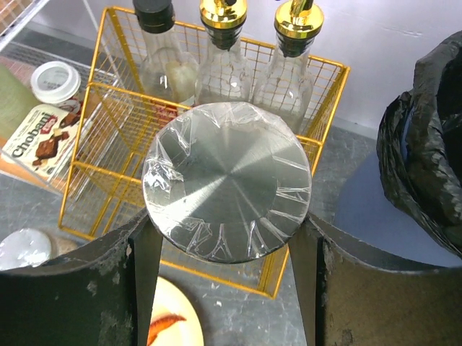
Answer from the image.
- The jar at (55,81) stays put; if you carried the shiny-topped container at (227,176) there, would you move it right or left across the image?
- Left.
- Pretend the robot grabs the yellow plate at (170,300) and brings it to the jar. Does the gripper carry it left or right in the frame?
- Left.
- Which direction on screen, down or up, brings the yellow plate at (170,300) to the shiny-topped container at (227,176)?
- Up.
